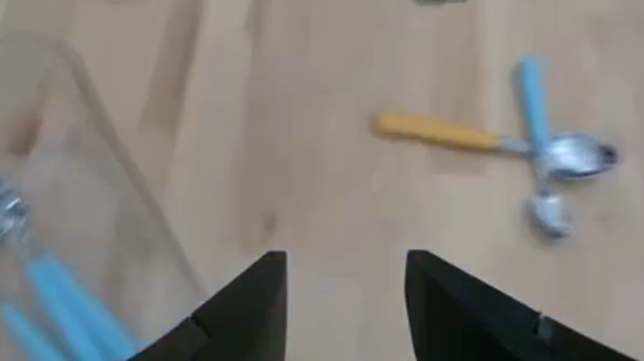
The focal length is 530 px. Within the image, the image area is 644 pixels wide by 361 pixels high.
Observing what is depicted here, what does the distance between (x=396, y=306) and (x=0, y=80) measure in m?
0.318

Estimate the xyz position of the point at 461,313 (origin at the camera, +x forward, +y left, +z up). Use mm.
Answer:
(78, -20, -20)

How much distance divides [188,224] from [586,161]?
0.995 ft

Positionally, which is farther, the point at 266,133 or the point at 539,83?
the point at 539,83

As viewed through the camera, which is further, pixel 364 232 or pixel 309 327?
pixel 364 232

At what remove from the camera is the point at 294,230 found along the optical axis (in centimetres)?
36.4

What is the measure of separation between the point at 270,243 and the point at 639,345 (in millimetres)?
281

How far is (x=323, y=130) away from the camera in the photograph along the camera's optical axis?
39.5 cm

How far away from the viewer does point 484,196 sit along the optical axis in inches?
15.96

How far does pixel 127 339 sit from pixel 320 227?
0.475 feet

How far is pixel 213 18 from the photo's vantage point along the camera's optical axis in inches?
16.04

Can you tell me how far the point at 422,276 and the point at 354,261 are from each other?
274 millimetres

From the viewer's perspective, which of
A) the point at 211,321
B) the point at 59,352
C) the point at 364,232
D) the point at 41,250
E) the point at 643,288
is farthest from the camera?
the point at 643,288

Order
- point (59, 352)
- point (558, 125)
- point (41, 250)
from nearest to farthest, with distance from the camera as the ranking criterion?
1. point (59, 352)
2. point (41, 250)
3. point (558, 125)

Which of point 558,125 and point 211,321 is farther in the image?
point 558,125

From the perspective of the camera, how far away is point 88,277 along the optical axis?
32.4cm

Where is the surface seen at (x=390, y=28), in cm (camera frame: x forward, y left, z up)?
(44.0, -5.6, 12.7)

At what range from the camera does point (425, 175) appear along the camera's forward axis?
1.314 ft

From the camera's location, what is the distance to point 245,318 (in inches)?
2.86

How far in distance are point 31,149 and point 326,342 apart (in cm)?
23.6

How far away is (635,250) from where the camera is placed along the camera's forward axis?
0.418 metres

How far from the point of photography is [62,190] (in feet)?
1.110

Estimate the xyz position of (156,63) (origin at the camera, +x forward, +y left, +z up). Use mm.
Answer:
(384, 123, 87)
